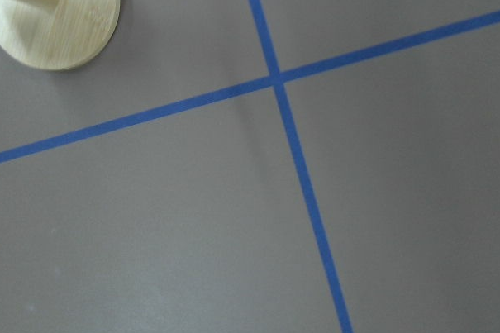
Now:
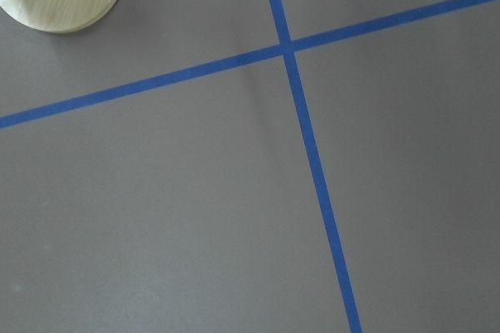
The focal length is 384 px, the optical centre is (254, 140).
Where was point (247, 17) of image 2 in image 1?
[237, 50]
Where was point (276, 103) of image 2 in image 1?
[267, 133]
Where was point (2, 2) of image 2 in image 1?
[3, 42]
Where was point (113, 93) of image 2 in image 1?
[112, 126]
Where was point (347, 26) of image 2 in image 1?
[334, 56]
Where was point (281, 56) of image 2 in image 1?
[271, 87]
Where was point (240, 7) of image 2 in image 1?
[229, 40]
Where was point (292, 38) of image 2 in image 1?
[282, 70]
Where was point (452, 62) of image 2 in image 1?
[438, 89]
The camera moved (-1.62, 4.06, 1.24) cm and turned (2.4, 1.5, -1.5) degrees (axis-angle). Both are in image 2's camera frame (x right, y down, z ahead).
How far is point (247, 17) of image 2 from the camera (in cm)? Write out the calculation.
Match in image 1: (237, 50)
Lens distortion: small
Without the rotation = (237, 50) rotated by (-2.4, -1.5, 1.5) degrees = (229, 66)
Shift in y = 66 - 17 = 49 px
Pixels from centre = 66 - 140 = -74 px
Depth = (focal length * move down - pixels from centre * move ahead) / shift = (384 * 4.06 - (-74) * 1.24) / 49 = (1559.04 - (-91.76)) / 49 = 1650.8 / 49 = 33.7 cm
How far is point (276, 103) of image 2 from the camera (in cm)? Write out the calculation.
Match in image 1: (267, 133)
Lens distortion: small
Without the rotation = (267, 133) rotated by (-2.4, -1.5, 1.5) degrees = (257, 149)
Shift in y = 149 - 103 = 46 px
Pixels from centre = 149 - 140 = 9 px
Depth = (focal length * move down - pixels from centre * move ahead) / shift = (384 * 4.06 - 9 * 1.24) / 46 = (1559.04 - 11.16) / 46 = 1547.88 / 46 = 33.6 cm
